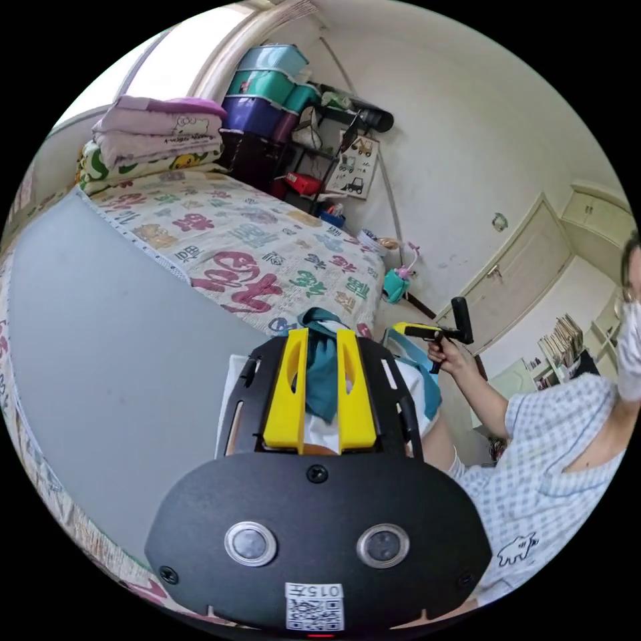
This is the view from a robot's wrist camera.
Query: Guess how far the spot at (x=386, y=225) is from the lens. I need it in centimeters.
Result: Around 216.6 centimeters.
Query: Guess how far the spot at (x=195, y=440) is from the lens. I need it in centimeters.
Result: Around 22.7 centimeters.
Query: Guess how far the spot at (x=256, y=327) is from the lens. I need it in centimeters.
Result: Around 45.1 centimeters.
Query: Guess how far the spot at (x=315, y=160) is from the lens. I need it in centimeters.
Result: Around 187.3 centimeters.
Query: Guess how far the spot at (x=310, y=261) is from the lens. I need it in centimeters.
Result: Around 77.3 centimeters.
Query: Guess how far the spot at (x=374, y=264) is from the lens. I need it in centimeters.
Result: Around 108.0 centimeters.
